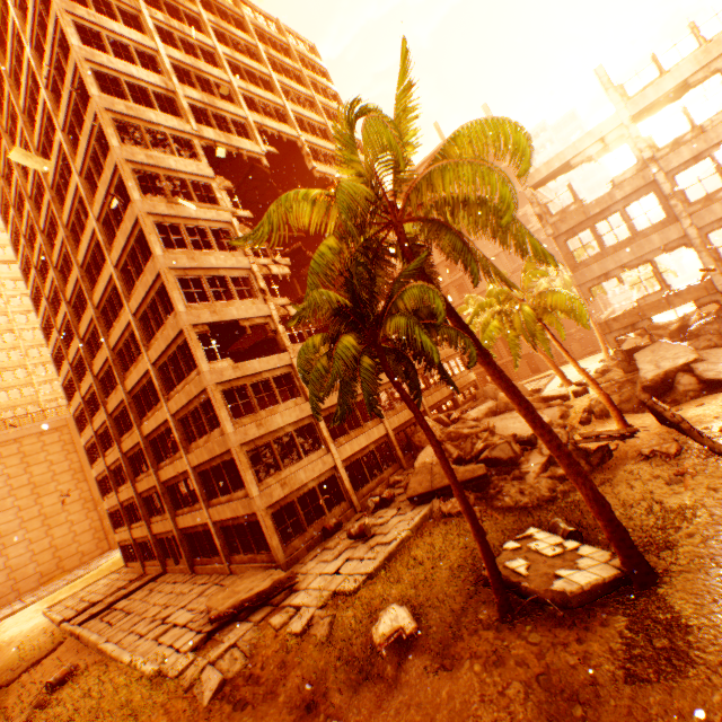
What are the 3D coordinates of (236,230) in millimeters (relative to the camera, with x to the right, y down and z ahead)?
(-7198, -7523, 20844)

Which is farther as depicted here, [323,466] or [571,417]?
[571,417]

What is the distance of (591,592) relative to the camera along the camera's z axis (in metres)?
7.56

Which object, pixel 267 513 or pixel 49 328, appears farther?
pixel 49 328

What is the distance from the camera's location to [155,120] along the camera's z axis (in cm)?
1989

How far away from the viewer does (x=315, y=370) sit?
28.1 feet

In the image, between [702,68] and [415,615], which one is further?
[702,68]

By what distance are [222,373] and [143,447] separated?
10.2 m

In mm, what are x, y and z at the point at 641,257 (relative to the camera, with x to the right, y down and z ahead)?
(14099, -5192, 18156)

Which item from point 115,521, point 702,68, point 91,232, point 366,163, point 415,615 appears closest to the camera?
point 366,163

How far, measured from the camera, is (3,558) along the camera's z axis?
4003 centimetres

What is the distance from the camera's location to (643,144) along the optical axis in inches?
676

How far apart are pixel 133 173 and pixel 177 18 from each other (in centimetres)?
1797

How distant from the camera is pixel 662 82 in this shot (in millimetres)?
16438

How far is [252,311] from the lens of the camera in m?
19.5

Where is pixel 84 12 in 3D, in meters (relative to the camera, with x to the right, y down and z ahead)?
(-14.82, -18.62, 19.31)

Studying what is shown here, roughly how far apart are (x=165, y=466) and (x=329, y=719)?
17518 millimetres

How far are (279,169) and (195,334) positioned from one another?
22.2 m

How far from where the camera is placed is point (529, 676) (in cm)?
676

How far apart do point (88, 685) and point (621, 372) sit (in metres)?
29.7

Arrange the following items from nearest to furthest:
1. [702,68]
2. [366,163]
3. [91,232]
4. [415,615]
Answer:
[366,163], [415,615], [702,68], [91,232]

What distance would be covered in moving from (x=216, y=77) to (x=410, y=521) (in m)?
30.7

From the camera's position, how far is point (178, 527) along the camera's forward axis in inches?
866
